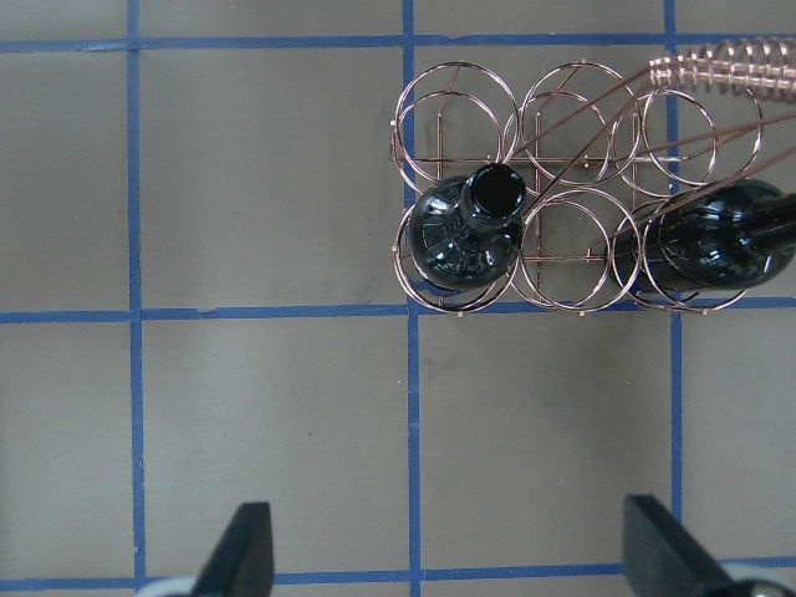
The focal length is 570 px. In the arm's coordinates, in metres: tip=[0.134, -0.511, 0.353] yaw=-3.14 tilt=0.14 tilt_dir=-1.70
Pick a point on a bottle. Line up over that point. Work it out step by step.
Bottle: at (470, 210)
Going straight down, the gripper lands at: (409, 380)
Gap right in the picture ≈ 0.023 m
Gap up in the picture ≈ 0.104 m
Picture right, in the arm's axes = (cos(yaw), sin(yaw)) = (cos(-3.14), sin(-3.14)) = (-1.000, -0.002)
Picture up, in the arm's axes = (-sin(yaw), cos(yaw)) = (0.002, -1.000)
Move = gap right × picture right + gap up × picture up = 0.023 × (-1.000, -0.002) + 0.104 × (0.002, -1.000) = (-0.023, -0.104) m
Goal = tip + move = (0.134, -0.511) + (-0.023, -0.104) = (0.111, -0.615) m
Length of the move = √((-0.023)² + (-0.104)²) = 0.107 m
Lined up before moving (within 0.02 m)? 0.107 ≥ 0.02, so no
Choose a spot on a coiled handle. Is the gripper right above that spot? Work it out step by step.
Coiled handle: at (759, 65)
Going straight down, the gripper lands at: (409, 380)
Gap right in the picture ≈ 0.110 m
Gap up in the picture ≈ 0.137 m
Picture right, in the arm's axes = (cos(yaw), sin(yaw)) = (cos(-3.14), sin(-3.14)) = (-1.000, -0.002)
Picture up, in the arm's axes = (-sin(yaw), cos(yaw)) = (0.002, -1.000)
Move = gap right × picture right + gap up × picture up = 0.110 × (-1.000, -0.002) + 0.137 × (0.002, -1.000) = (-0.110, -0.137) m
Goal = tip + move = (0.134, -0.511) + (-0.110, -0.137) = (0.024, -0.648) m
Length of the move = √((-0.110)² + (-0.137)²) = 0.176 m
Lined up (within 0.02 m)? 0.176 ≥ 0.02, so no
